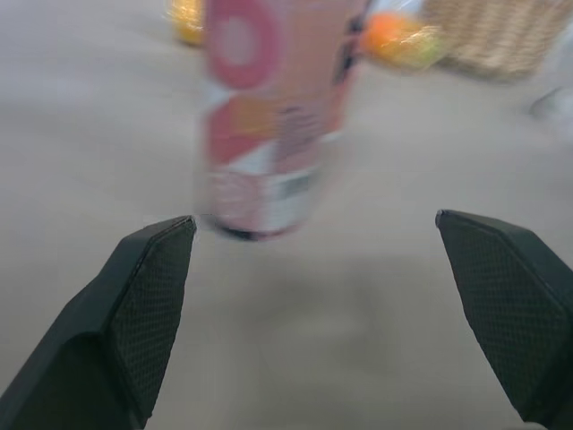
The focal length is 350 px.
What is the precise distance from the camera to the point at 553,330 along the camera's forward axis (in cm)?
6.0

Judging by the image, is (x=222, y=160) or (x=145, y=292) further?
(x=222, y=160)

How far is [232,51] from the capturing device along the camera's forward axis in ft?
0.451

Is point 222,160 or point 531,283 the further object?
point 222,160

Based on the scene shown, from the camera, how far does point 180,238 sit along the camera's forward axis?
9.1 cm

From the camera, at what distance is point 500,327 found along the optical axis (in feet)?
0.240

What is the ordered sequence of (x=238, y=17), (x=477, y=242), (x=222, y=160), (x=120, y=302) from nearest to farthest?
(x=120, y=302) < (x=477, y=242) < (x=238, y=17) < (x=222, y=160)

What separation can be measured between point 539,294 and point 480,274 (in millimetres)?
19

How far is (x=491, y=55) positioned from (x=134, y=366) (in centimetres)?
58.6

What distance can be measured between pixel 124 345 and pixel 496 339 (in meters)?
0.074

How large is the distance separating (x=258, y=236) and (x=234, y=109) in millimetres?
73

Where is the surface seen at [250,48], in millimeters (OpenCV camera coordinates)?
(-15, -63, 135)

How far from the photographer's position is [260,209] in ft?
0.595

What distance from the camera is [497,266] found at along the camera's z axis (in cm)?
7.4

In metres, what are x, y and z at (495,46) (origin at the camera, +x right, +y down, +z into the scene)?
(0.288, -0.233, 0.484)

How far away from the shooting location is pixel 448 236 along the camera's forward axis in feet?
0.325

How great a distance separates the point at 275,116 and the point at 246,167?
0.028 meters

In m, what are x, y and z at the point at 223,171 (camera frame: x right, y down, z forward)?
(-0.032, -0.021, 0.172)

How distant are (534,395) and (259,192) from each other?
13.4 centimetres

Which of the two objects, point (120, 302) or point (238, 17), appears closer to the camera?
point (120, 302)

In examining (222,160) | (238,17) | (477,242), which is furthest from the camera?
(222,160)

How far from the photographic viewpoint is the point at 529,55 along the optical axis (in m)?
0.508

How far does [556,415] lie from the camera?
0.063 metres
